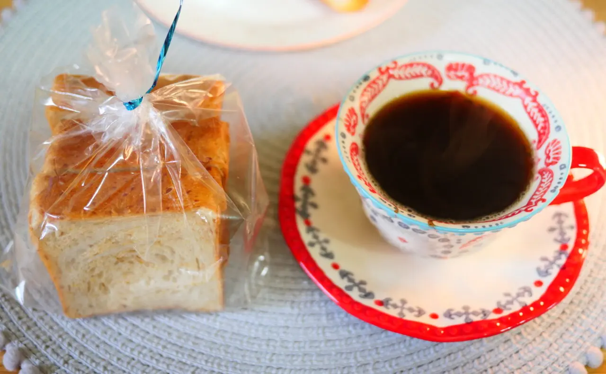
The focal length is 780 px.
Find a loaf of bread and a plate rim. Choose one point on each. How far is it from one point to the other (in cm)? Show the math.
Loaf of bread: at (131, 212), depth ≈ 34.6 cm
Plate rim: at (397, 322), depth ≈ 35.7 cm
Difference in the image plane ≈ 13.0 cm
Depth difference = 35.7 - 34.6 = 1.1 cm
Distance = √(difference in the image plane² + depth difference²) = √(13.0² + 1.1²) = 13.0 cm
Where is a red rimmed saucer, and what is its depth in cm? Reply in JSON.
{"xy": [410, 278], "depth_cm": 37.2}
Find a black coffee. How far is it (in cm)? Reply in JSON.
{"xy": [448, 155], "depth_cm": 38.1}
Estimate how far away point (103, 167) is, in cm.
35.8
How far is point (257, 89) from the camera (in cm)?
45.6
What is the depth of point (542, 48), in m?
0.477
